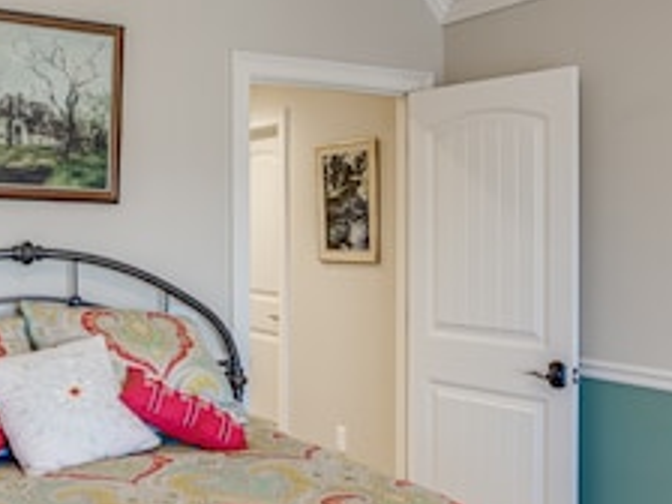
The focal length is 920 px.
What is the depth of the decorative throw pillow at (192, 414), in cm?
263.5
